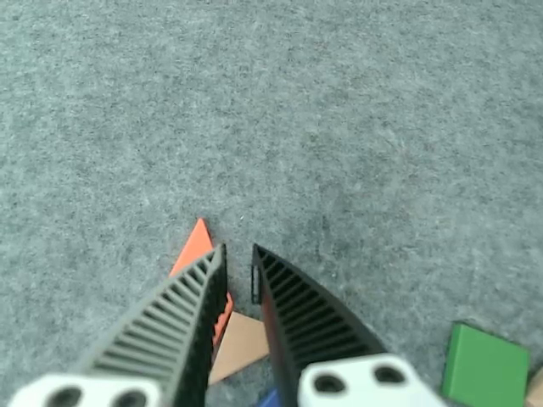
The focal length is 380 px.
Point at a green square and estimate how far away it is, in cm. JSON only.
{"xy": [487, 366], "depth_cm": 18.2}
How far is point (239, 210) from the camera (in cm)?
21.0
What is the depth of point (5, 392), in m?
0.167
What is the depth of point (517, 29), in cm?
28.7
